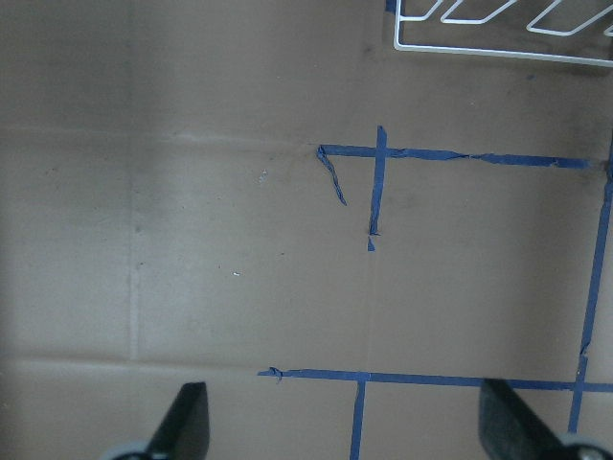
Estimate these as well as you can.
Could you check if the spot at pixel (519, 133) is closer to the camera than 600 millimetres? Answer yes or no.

yes

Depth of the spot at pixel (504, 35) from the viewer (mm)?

Approximately 435 millimetres.

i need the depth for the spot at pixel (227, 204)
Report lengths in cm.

The spot at pixel (227, 204) sits about 45.6 centimetres away.

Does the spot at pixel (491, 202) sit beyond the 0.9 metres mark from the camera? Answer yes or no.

no

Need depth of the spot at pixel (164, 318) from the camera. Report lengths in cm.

About 47.2 centimetres.

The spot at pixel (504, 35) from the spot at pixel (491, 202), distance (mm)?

Close to 164 millimetres.

